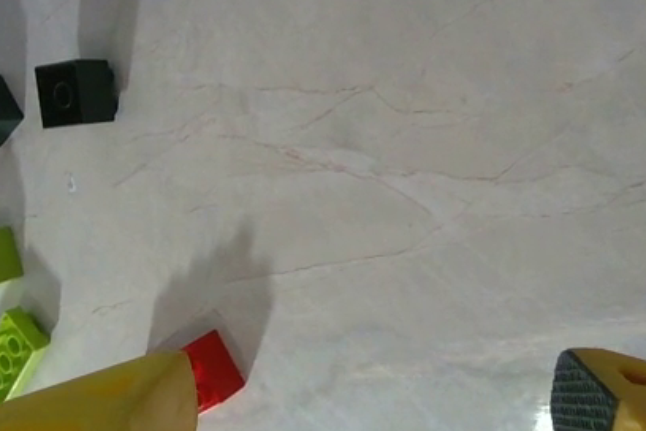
[request] If a printer prints this photo starting from its bottom edge, which of the black cube located at (78, 92) or the red lego located at (219, 377) gets printed first?
Options: the black cube | the red lego
[reply] the red lego
[request] Put a dot at the midpoint of the red lego located at (219, 377) and the black cube located at (78, 92): is the red lego located at (219, 377) to the dot's left or right?
Options: left | right
[reply] right
[request] To push the red lego located at (219, 377) toward the black cube located at (78, 92), which side of the red lego located at (219, 377) does my hand go on, right or left, from the camera's view?
Options: right | left
[reply] right
